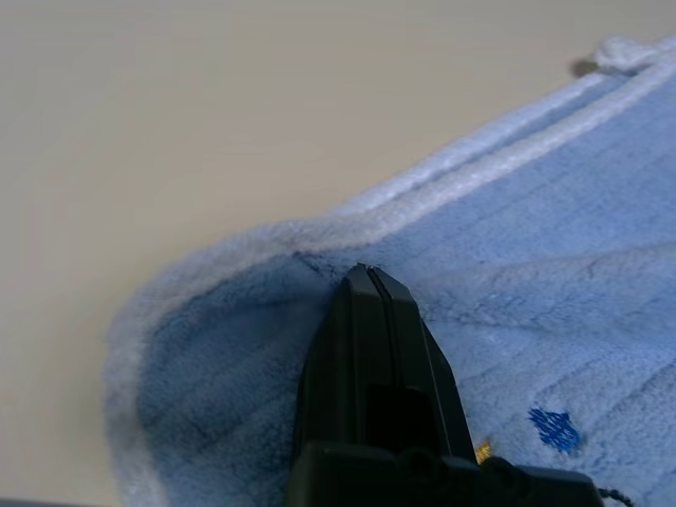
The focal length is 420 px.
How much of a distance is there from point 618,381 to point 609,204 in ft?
0.182

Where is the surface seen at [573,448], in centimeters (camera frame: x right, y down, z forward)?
(5.9, 4.8, 10.4)

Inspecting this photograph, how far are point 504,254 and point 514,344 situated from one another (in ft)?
0.086

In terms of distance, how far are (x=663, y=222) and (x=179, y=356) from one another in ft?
0.487

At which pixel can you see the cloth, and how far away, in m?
(549,307), 0.115 m

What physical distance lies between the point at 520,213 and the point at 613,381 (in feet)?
0.174

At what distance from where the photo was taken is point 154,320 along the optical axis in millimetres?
102

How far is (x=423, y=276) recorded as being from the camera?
0.118 m

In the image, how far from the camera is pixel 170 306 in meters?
0.103

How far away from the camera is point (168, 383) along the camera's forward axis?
99 millimetres

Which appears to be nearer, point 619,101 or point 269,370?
point 269,370

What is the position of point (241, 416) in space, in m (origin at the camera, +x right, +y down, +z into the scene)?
(-0.023, 0.038, 0.100)

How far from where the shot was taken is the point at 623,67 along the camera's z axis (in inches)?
5.88

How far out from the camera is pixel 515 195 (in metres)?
0.130

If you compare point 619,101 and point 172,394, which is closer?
point 172,394

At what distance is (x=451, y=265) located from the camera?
0.120m

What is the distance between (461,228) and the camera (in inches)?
4.86
